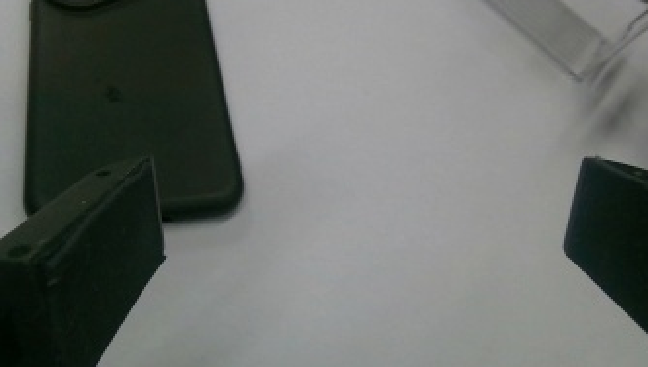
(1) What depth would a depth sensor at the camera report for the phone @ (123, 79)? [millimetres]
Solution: 178 millimeters
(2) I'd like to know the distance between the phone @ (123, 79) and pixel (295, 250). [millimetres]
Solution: 104 millimeters
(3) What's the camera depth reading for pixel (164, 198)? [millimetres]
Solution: 161 millimeters
